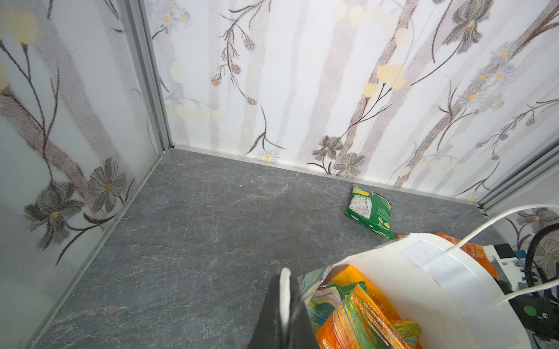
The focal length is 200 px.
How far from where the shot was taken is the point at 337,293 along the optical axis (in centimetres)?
26.1

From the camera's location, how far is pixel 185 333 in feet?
1.041

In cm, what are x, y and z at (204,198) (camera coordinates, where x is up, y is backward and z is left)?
(-6.1, -49.0, 20.4)

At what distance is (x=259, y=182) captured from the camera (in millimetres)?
567

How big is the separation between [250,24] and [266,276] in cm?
50.2

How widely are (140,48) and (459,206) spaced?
1060 mm

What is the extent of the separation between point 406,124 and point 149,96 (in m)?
0.705

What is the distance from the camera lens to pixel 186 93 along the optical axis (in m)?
0.515

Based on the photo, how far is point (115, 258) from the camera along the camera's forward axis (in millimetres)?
362

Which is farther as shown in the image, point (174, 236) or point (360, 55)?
point (360, 55)

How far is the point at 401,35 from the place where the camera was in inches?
17.33

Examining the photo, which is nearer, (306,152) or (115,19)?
(115,19)

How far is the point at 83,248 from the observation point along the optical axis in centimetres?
37.7

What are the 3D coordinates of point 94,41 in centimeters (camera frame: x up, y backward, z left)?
(21.1, -33.6, 32.9)

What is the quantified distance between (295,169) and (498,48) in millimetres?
570

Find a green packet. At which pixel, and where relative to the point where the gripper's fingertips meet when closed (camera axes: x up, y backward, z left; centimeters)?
(370, 211), offset (-5.1, -44.6, -23.6)

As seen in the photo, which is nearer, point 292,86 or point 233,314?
point 233,314

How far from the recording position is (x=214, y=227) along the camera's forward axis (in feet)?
1.462
